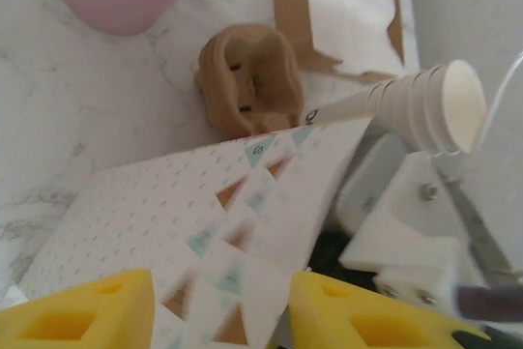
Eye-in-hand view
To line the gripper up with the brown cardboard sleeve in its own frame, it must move 0.018 m up.
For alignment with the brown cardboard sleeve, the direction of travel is right.
